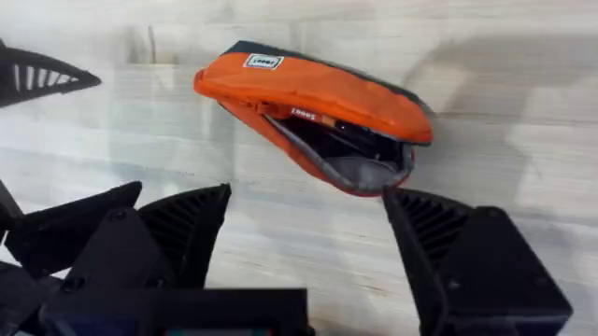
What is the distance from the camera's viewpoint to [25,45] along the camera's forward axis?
0.496 m

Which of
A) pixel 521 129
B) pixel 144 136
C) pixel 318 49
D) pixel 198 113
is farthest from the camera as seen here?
pixel 144 136

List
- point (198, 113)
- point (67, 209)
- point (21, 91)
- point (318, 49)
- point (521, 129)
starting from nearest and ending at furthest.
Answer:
point (21, 91), point (67, 209), point (521, 129), point (318, 49), point (198, 113)

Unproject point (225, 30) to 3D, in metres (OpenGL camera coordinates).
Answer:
(-0.088, 0.152, -0.388)

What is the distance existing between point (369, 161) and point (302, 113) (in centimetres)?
7.5

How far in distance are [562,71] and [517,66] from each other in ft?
0.113

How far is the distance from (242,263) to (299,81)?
0.268 meters

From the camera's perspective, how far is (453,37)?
31.4 centimetres

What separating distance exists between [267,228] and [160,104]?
21.1 centimetres

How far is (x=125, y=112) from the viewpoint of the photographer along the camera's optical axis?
46.1 centimetres

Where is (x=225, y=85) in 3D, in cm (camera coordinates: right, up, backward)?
(-6.8, 6.8, -29.9)

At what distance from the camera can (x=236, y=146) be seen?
415 millimetres

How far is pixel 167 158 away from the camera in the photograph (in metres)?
0.454

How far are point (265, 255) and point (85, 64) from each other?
357 mm

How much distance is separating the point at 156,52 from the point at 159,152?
0.419ft

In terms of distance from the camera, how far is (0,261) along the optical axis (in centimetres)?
63.6

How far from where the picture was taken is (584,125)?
29.5cm

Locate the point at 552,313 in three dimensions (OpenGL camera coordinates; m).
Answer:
(0.072, -0.043, -0.098)

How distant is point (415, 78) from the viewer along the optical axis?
332 millimetres

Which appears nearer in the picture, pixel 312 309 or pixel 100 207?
pixel 100 207

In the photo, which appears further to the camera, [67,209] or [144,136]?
[144,136]

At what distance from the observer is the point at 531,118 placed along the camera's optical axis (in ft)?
1.008

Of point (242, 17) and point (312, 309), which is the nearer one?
point (242, 17)
